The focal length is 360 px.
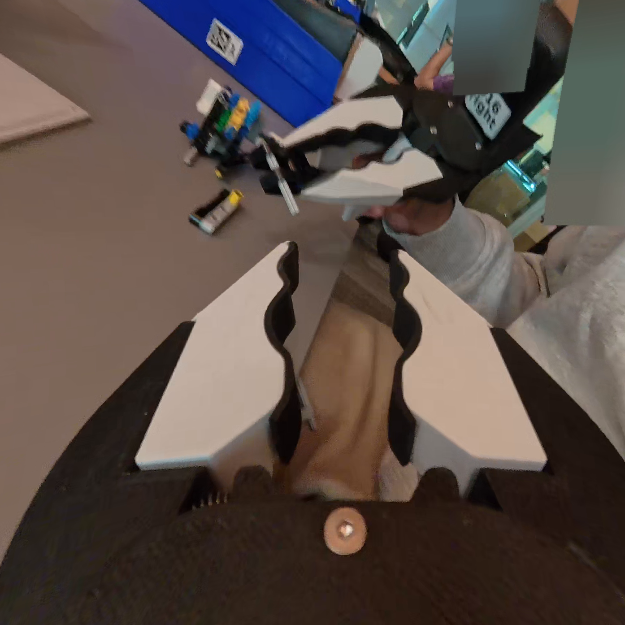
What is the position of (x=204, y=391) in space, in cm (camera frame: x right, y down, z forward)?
(-2.1, 1.6, 7.9)

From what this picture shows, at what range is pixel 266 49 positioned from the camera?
0.434 meters

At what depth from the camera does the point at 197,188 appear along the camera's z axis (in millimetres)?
270

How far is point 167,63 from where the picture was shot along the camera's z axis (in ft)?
1.237

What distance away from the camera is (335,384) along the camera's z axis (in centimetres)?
23.9

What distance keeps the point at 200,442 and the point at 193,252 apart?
17.5 cm

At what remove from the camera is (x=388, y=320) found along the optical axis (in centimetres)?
36.0

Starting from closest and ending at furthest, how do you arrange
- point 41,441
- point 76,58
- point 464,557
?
point 464,557
point 41,441
point 76,58

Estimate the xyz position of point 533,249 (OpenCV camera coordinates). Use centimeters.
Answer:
(51.3, -14.8, 77.0)

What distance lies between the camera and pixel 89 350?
0.159 m

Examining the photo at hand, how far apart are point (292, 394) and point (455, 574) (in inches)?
1.62

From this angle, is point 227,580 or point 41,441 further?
point 41,441

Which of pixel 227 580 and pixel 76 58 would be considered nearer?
pixel 227 580

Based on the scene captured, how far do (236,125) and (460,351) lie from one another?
0.873 ft

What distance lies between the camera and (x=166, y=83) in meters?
0.348

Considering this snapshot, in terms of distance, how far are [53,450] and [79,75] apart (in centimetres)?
27.4

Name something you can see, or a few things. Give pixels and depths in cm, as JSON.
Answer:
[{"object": "grey table", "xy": [37, 250], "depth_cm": 17.3}, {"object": "half-built lego model", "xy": [226, 129], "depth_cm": 28.3}]

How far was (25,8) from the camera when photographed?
11.33 inches
